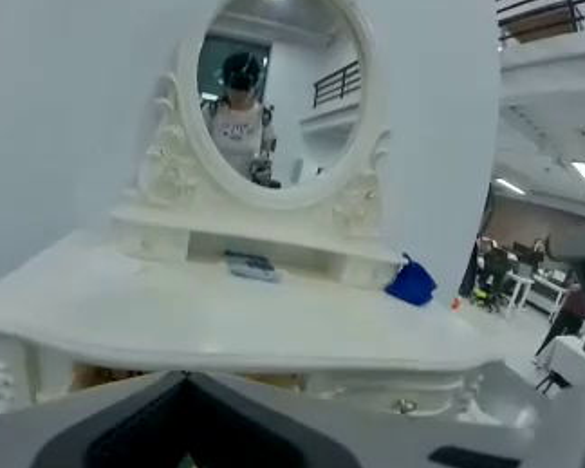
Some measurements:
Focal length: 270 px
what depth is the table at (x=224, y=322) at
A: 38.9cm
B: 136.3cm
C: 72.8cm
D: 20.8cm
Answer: A: 38.9cm
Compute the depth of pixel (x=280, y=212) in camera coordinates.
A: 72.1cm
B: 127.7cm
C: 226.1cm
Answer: A: 72.1cm
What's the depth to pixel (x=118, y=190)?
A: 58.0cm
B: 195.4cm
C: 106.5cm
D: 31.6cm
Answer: A: 58.0cm
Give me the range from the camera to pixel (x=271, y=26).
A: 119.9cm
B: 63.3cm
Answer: B: 63.3cm
